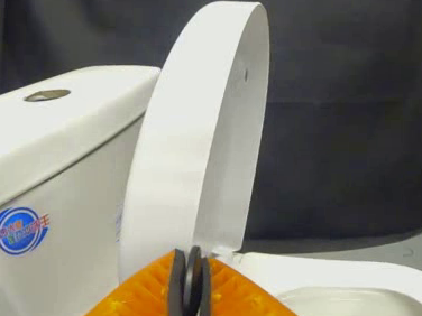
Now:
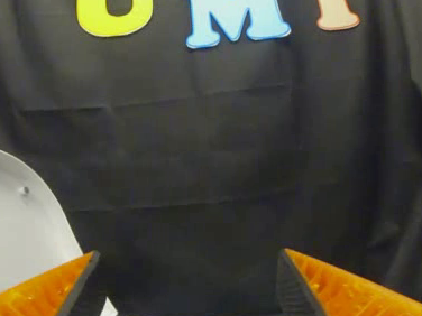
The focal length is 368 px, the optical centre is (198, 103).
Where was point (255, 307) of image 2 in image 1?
[336, 228]
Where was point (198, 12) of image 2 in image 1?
out of view
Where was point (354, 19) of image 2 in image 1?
out of view
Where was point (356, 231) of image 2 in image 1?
out of view
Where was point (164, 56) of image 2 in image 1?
out of view
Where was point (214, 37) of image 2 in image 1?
out of view
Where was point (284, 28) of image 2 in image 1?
out of view
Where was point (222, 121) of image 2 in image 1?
[335, 16]
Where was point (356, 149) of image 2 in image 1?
out of view
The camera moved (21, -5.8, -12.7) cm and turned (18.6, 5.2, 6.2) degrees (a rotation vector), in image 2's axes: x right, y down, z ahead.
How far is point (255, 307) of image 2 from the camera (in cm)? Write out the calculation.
Same point in image 1: (336, 228)
Lens distortion: too large to triangulate
Depth ≈ 108.7 cm
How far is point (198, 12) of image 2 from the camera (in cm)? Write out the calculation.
Same point in image 1: out of view, so can't triangulate
Depth ≈ 130.0 cm
